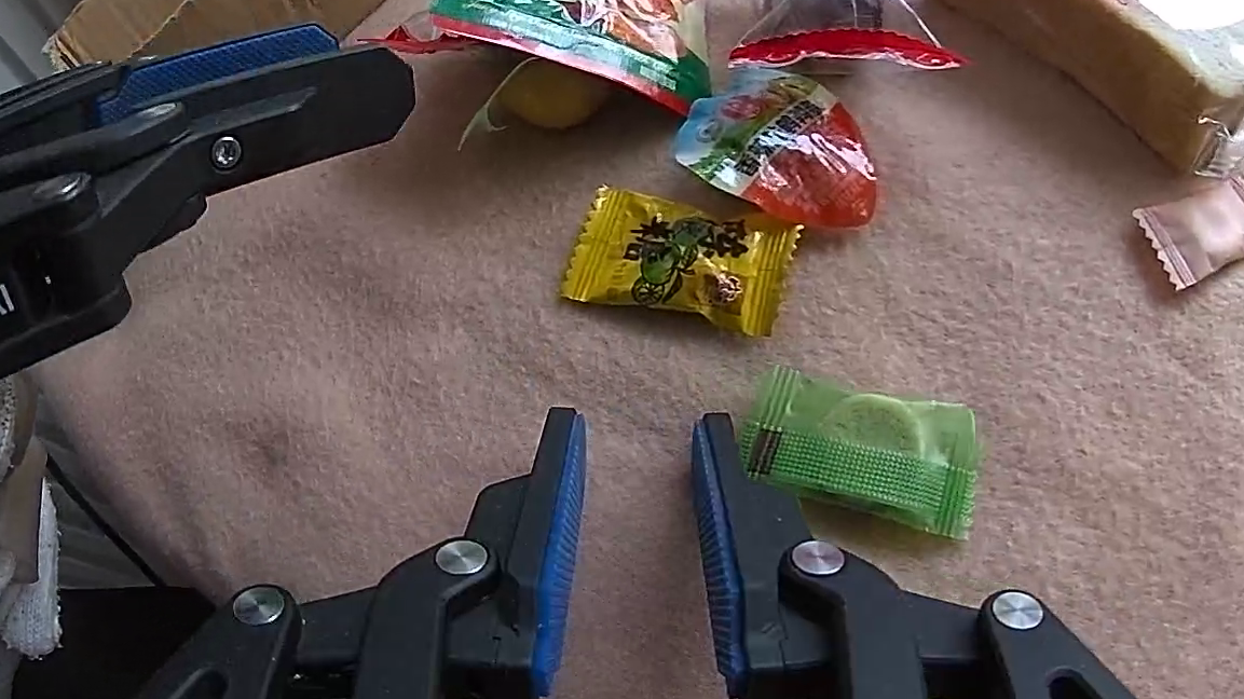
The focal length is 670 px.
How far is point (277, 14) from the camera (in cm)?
20.6
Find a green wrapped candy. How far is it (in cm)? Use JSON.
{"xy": [858, 461], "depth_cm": 11.1}
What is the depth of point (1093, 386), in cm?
10.9
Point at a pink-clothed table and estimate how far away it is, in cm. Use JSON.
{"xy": [308, 337], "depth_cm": 16.0}
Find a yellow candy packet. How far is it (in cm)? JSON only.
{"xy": [680, 261], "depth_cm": 13.8}
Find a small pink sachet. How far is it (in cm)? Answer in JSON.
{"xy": [1202, 234], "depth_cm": 11.4}
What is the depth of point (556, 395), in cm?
13.7
